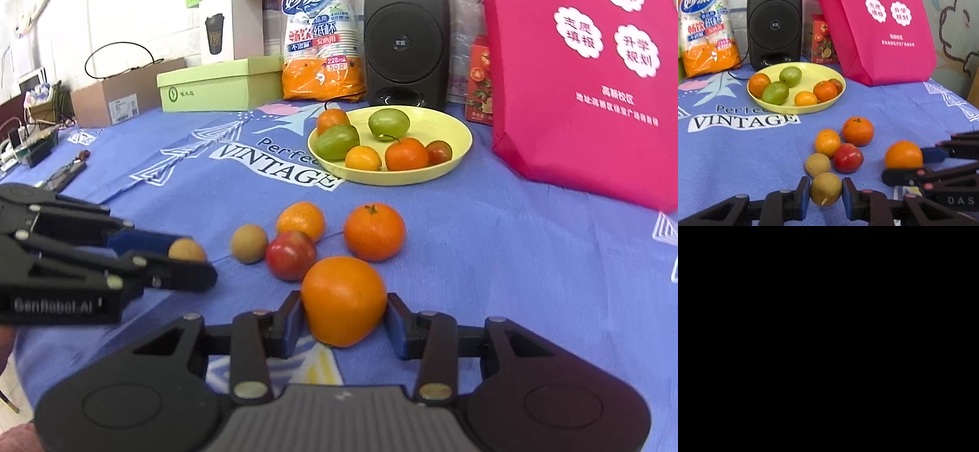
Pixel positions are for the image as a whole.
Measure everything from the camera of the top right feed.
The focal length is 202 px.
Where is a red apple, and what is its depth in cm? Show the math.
Location: (848, 157)
Opposite edges: (840, 172), (855, 146)
Apparent span = √((855 - 840)² + (172 - 146)²) = 30 px
Physical span ≈ 3.1 cm
Depth = focal length × physical span / apparent span = 202 × 3.1 / 30 = 20.9 cm
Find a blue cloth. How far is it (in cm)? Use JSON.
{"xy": [723, 157], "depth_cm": 21.2}
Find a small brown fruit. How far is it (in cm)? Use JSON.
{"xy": [826, 189], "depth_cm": 14.0}
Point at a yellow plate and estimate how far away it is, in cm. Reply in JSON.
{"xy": [837, 97], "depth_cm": 32.7}
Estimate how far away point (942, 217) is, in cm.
7.2
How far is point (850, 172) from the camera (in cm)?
21.4
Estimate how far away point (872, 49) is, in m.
0.40
